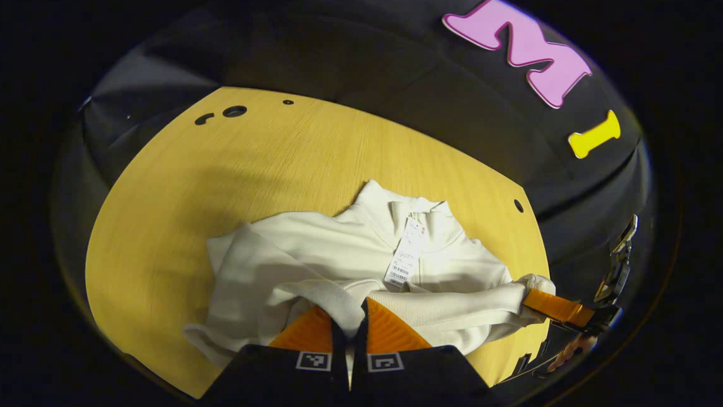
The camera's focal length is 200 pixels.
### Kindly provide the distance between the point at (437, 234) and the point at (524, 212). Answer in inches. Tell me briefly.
Estimated: 19.2 inches.

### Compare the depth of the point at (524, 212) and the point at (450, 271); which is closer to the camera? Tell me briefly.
The point at (450, 271) sits closer.

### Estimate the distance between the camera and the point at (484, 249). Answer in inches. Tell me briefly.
12.9 inches, roughly.

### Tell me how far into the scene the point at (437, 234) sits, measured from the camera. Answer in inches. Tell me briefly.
12.1 inches or so.

